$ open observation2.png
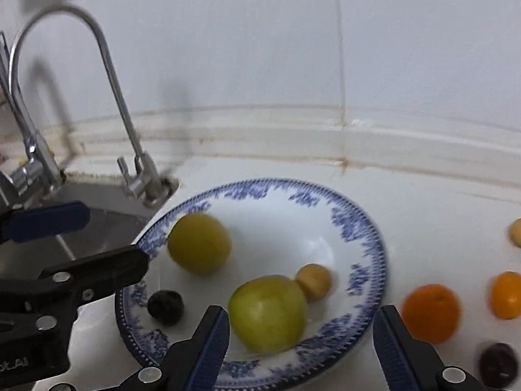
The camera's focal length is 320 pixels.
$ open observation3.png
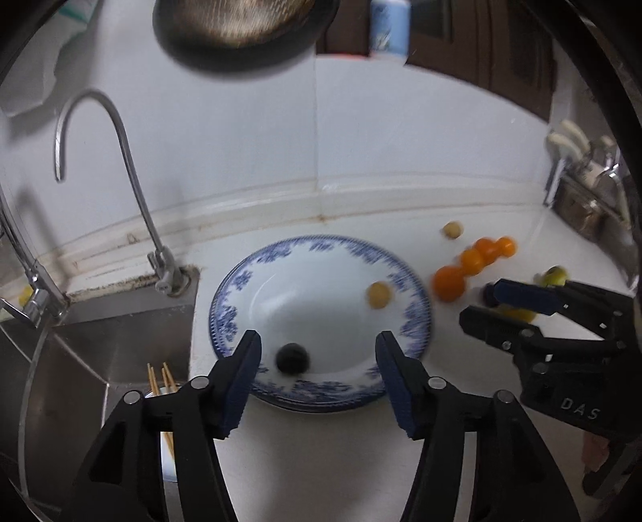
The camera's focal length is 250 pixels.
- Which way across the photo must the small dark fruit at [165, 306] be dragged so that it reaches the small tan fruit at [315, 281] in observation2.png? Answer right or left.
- Right.
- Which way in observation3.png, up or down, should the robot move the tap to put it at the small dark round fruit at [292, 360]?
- Down.
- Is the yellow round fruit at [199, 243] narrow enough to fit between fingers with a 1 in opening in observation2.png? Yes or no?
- No.
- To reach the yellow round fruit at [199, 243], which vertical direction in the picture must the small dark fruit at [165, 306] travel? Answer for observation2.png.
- Up.
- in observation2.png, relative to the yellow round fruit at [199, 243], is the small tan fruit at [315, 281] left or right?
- Right.
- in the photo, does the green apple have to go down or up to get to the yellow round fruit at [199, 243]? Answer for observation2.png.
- Up.
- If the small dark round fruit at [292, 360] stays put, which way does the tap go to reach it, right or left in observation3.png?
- Right.
